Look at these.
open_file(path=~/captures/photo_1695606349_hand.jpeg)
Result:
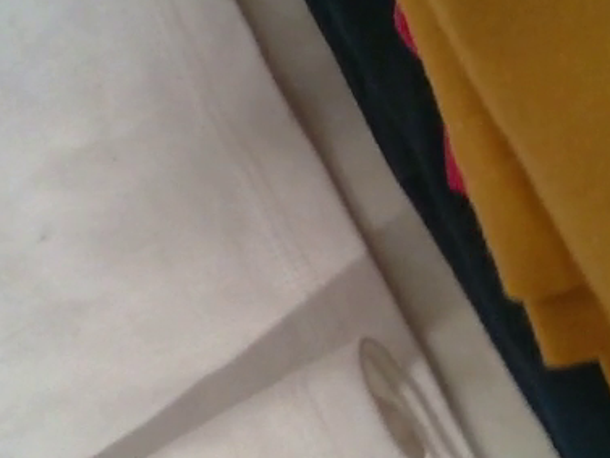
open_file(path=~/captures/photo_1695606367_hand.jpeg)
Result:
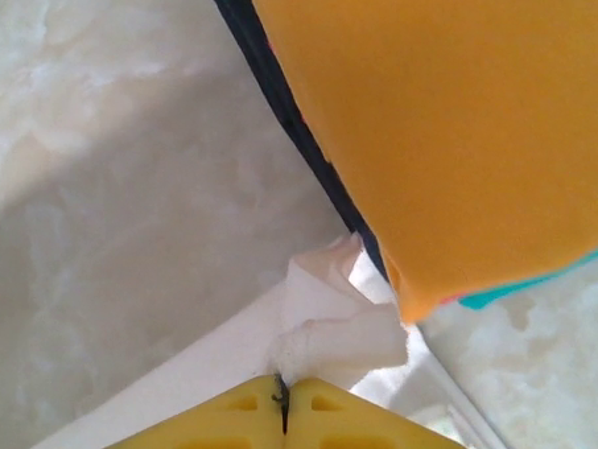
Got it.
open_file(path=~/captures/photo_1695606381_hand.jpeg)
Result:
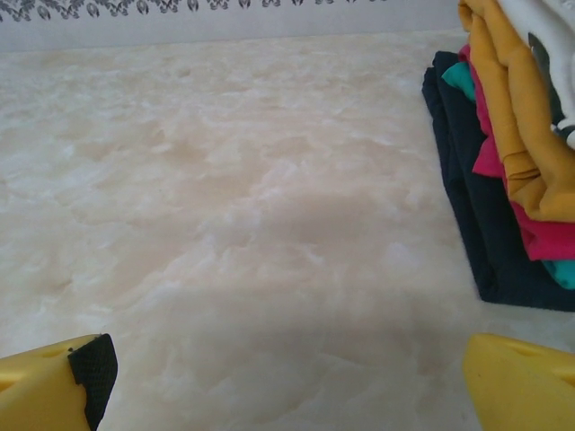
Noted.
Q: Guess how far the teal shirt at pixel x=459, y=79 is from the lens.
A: around 267 millimetres
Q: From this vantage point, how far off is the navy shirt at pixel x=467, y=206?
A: around 210 millimetres
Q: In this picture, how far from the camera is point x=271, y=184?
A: around 248 millimetres
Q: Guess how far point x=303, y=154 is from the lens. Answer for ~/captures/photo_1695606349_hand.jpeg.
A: around 154 millimetres
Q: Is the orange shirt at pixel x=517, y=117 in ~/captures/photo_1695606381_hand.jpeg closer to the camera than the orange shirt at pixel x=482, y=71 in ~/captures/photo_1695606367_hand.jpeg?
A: no
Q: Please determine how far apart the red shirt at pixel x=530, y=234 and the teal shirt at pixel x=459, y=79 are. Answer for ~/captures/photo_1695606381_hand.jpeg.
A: around 158 millimetres
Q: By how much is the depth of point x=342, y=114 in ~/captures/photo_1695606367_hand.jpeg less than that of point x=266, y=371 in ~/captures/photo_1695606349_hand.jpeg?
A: 42 millimetres
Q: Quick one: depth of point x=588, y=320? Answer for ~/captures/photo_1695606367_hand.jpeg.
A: around 192 millimetres
